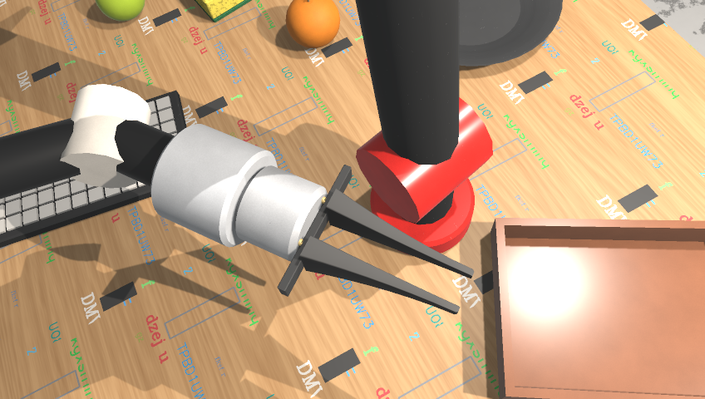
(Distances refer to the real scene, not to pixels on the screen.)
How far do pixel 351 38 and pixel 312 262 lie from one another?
41.5 cm

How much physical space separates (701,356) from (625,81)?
0.307 metres

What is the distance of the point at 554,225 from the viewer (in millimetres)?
510

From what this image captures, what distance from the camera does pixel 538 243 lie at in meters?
0.539

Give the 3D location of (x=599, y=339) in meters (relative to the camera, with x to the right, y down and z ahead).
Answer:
(0.229, 0.130, 0.494)

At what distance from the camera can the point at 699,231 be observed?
1.644 ft

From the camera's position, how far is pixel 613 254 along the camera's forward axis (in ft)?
1.727

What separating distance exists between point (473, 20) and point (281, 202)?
1.447 ft

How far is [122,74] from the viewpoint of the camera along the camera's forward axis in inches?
27.41

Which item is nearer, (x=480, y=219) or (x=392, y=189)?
(x=392, y=189)

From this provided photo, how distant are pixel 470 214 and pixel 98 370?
1.318ft

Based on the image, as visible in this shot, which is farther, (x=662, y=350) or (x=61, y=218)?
(x=61, y=218)

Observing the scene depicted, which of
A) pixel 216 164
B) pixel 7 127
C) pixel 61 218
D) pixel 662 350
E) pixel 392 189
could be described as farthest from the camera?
pixel 7 127

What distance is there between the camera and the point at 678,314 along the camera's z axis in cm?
49.6

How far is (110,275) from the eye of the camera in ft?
1.886

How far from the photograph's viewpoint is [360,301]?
0.535 m

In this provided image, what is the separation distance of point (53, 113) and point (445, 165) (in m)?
0.526

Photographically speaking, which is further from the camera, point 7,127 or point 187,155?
point 7,127

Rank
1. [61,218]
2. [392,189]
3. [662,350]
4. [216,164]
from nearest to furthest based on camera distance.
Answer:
[216,164] → [392,189] → [662,350] → [61,218]

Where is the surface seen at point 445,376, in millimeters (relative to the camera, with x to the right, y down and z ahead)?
(86, 165, 496)

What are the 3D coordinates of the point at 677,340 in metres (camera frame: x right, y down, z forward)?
(0.296, 0.129, 0.487)

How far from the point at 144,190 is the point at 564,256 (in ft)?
1.495

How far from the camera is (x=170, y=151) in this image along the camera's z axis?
0.359 metres
